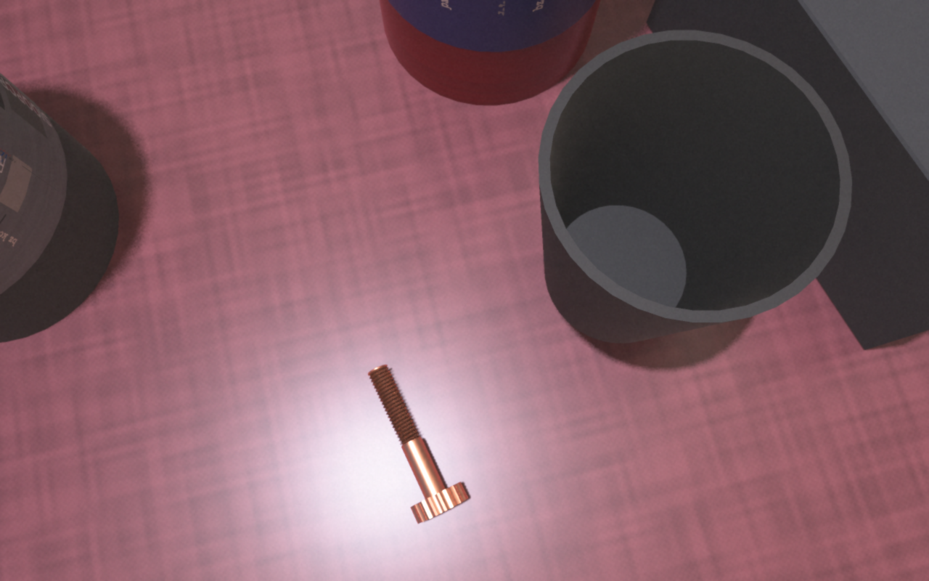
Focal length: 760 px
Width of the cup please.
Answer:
Maybe 81 millimetres.
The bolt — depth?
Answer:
Depth: 260 millimetres.
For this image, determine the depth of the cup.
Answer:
Roughly 264 millimetres.
